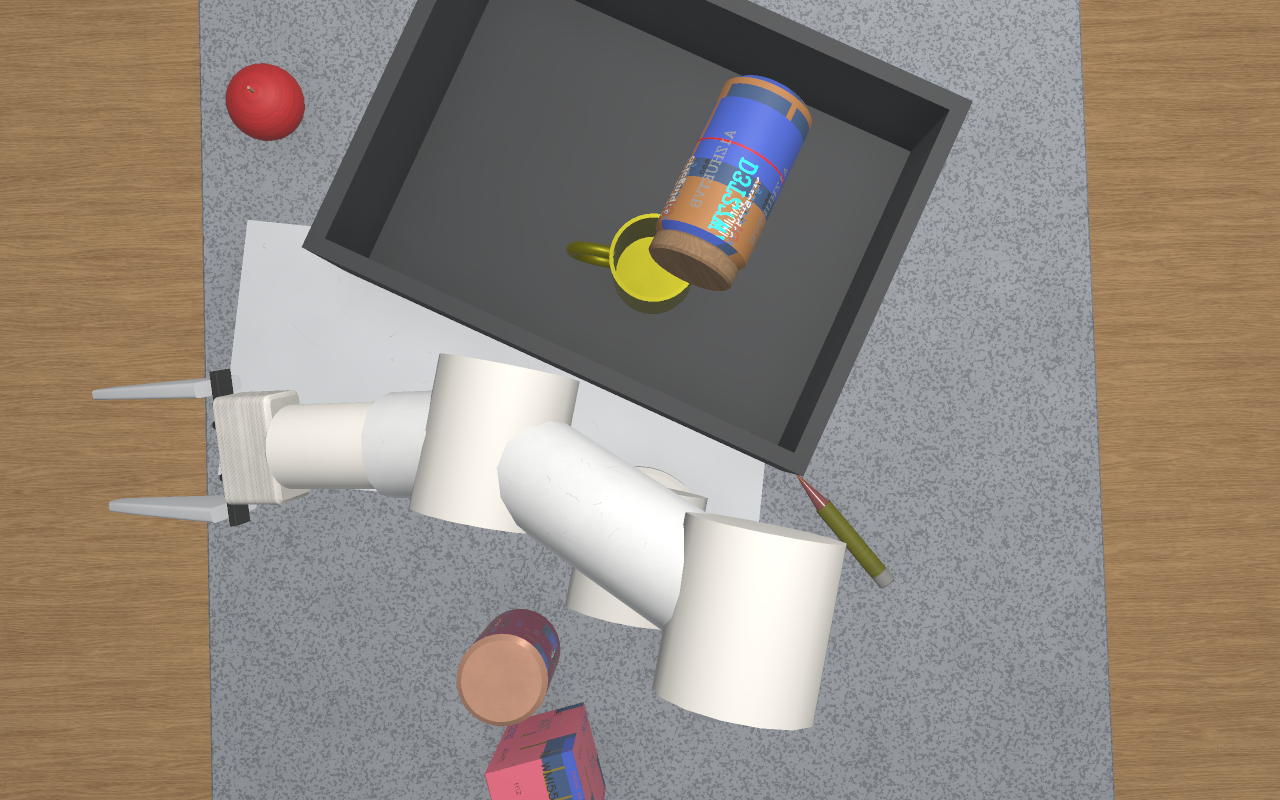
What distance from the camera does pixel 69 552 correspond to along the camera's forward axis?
5.901 feet

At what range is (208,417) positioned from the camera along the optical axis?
2.986 feet

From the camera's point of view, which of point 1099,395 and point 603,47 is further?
point 1099,395

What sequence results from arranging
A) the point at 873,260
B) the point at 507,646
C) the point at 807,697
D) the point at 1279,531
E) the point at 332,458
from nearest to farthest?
the point at 807,697
the point at 332,458
the point at 507,646
the point at 873,260
the point at 1279,531

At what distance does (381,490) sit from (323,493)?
0.289 metres

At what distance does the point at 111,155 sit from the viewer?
1.820m

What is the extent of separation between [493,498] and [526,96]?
445 mm

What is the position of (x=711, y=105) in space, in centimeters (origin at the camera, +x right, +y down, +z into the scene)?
(6.0, -24.7, 91.3)

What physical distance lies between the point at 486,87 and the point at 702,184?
0.256 m

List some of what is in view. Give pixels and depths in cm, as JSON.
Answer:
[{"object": "mug", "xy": [635, 267], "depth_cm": 90.5}, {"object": "can", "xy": [509, 668], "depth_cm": 78.1}]

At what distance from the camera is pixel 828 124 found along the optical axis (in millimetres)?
912

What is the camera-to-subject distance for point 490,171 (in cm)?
91.2

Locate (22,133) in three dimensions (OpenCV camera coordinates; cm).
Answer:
(-103.2, -44.5, 182.2)

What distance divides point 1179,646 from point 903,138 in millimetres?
1276

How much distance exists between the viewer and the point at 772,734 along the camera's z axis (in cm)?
89.9

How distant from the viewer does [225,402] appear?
681 mm

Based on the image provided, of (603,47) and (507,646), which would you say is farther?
(603,47)

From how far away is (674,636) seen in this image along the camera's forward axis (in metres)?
0.532
